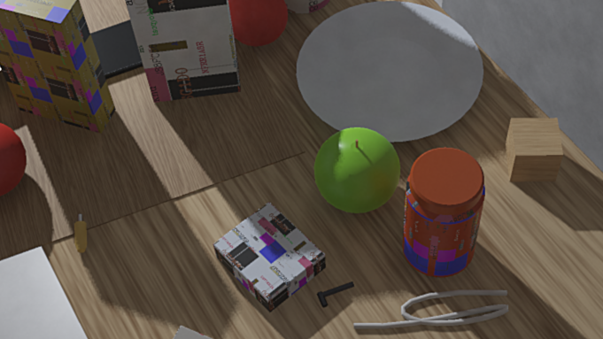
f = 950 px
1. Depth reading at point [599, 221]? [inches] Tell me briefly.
Depth: 35.9 in.
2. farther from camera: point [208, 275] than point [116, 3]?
no
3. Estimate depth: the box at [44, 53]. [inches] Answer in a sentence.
I'd estimate 36.0 in.
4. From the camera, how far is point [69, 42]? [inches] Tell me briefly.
Depth: 35.0 in.
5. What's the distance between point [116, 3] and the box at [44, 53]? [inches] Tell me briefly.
About 8.5 in apart.
